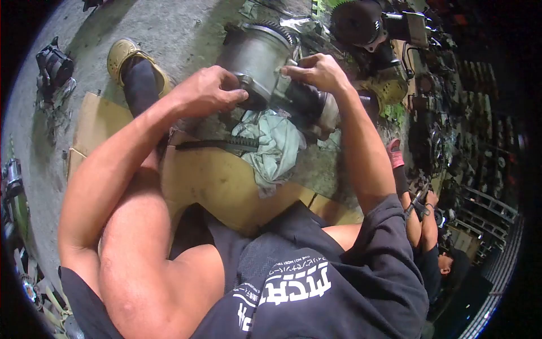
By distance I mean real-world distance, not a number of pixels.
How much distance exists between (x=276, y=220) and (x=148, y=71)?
548mm

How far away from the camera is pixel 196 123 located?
42.4 centimetres

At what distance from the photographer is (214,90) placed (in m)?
0.210

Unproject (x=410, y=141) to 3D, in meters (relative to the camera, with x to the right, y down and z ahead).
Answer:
(0.814, -0.185, 0.707)

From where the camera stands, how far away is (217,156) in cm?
45.7

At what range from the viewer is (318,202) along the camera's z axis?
570 millimetres

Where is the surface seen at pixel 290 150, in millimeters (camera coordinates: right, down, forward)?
(69, -64, 460)

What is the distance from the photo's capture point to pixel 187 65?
38.3 cm

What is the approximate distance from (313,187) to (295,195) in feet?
0.224

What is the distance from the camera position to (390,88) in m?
0.389

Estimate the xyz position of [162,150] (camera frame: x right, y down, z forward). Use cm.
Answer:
(-27.3, -6.3, 40.5)

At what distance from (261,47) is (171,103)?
0.216 metres

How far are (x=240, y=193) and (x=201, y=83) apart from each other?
34.2cm

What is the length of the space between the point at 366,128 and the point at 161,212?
1.162ft

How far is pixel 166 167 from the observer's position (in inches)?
16.27

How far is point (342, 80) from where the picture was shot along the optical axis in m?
0.266

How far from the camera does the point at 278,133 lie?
438mm
